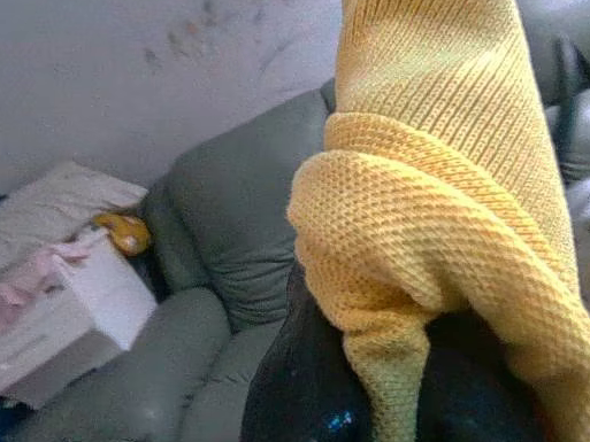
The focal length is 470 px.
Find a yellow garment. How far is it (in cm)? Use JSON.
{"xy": [428, 212], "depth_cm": 5.9}
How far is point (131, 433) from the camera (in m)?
0.888
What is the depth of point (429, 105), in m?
0.073
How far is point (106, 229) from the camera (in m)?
1.298
